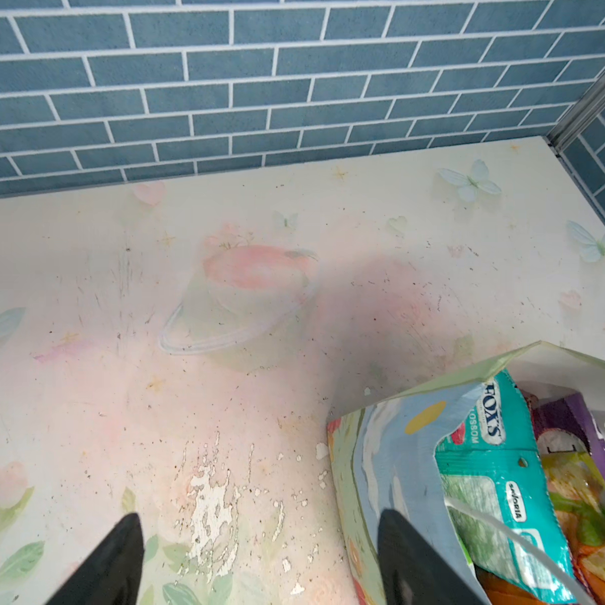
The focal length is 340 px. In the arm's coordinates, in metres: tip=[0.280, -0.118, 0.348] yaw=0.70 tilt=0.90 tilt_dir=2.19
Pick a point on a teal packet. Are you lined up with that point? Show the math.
Teal packet: pixel (488, 461)
Where the gripper would land, going straight down: (231, 497)
Error right in the image ≈ 0.164 m
Error up in the image ≈ 0.023 m
Image right, in the arm's axes = (cos(yaw), sin(yaw)) = (cos(0.70), sin(0.70)) = (0.765, 0.644)
Image up, in the arm's axes = (-sin(yaw), cos(yaw)) = (-0.644, 0.765)
Move = error right × image right + error up × image up = 0.164 × (0.765, 0.644) + 0.023 × (-0.644, 0.765) = (0.111, 0.123) m
Target = tip + move = (0.280, -0.118) + (0.111, 0.123) = (0.391, 0.005) m
Length of the move = √(0.111² + 0.123²) = 0.166 m
Lined up (within 0.02 m)? 0.166 ≥ 0.02, so no
